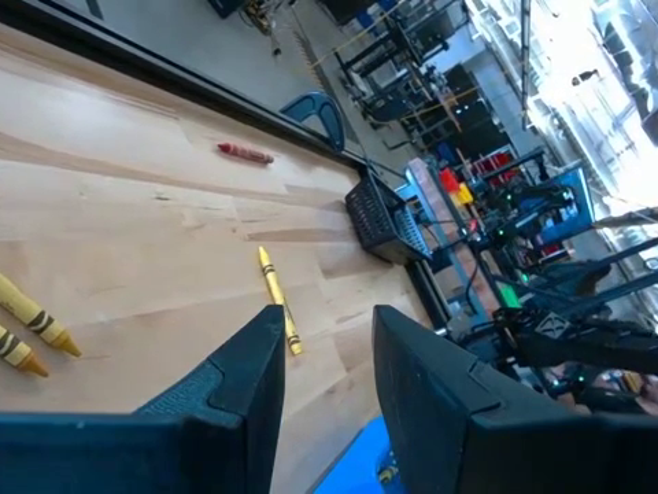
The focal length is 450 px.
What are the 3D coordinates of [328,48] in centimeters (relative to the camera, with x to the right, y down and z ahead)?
(-1.6, -235.9, 530.9)

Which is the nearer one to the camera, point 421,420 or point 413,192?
point 421,420

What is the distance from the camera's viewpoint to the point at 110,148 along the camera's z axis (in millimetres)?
273

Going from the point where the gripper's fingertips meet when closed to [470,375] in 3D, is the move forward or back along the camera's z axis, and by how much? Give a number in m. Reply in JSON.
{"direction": "back", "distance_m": 0.039}

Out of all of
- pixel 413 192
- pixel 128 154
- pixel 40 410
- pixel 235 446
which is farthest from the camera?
pixel 413 192

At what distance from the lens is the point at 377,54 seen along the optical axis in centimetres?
502.7

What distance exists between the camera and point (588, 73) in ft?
13.733

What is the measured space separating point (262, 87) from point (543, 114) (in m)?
2.699

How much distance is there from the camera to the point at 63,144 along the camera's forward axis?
0.240 meters

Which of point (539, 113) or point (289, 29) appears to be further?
point (289, 29)

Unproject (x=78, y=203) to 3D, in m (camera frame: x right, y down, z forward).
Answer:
(-0.136, -0.024, 0.231)

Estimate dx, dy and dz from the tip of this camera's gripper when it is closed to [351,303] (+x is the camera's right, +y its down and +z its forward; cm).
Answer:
(2.3, 4.3, 38.6)

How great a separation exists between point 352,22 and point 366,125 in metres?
1.246

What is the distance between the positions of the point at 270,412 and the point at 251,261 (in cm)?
28.7

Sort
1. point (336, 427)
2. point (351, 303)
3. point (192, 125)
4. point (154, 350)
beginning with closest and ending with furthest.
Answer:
point (154, 350)
point (336, 427)
point (192, 125)
point (351, 303)

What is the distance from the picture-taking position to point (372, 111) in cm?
510.8

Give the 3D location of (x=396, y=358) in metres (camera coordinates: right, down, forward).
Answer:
(0.013, 0.022, 0.087)

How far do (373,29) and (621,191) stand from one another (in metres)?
2.997

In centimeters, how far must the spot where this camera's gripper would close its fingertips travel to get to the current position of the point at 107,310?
15.7

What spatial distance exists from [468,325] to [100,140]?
69.7 centimetres

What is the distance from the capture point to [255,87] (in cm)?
340.0

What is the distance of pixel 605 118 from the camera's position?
418.3 cm

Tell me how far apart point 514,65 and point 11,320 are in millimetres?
4996

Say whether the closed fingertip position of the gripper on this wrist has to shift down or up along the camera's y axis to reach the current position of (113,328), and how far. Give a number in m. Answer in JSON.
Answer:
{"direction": "down", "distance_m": 0.021}

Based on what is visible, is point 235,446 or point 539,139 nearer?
point 235,446

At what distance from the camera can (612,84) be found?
4132 mm

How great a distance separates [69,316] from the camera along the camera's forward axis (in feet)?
0.646
